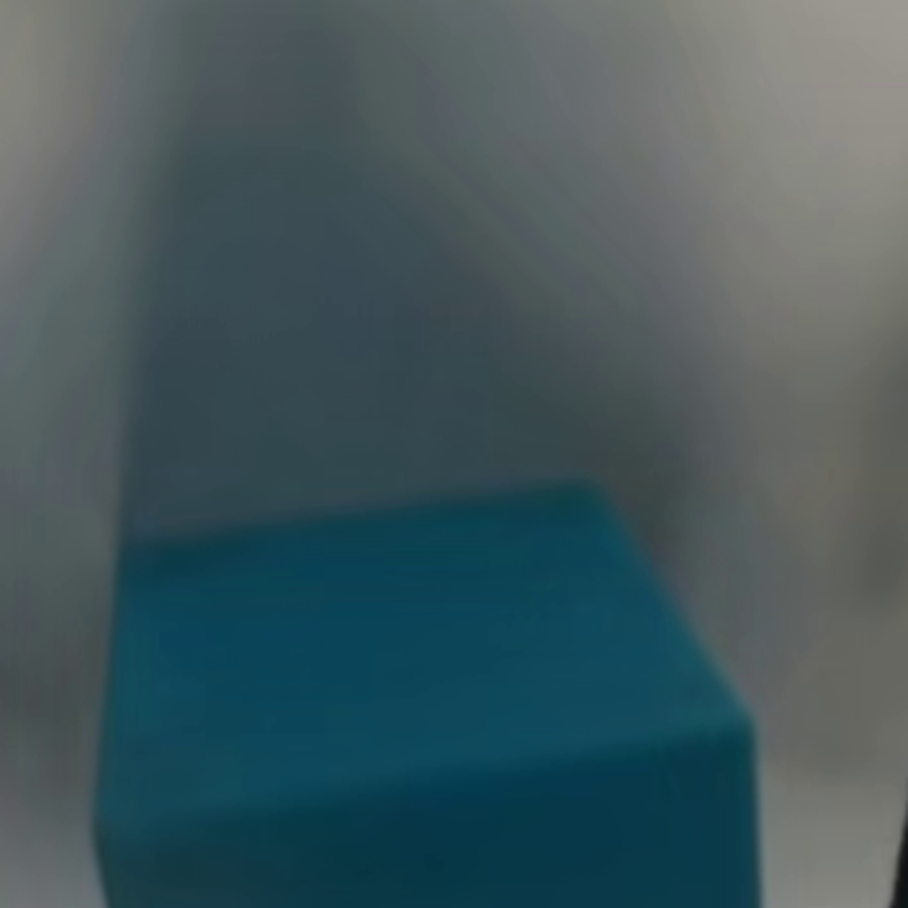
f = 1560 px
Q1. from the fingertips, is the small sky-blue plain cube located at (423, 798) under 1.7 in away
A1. yes

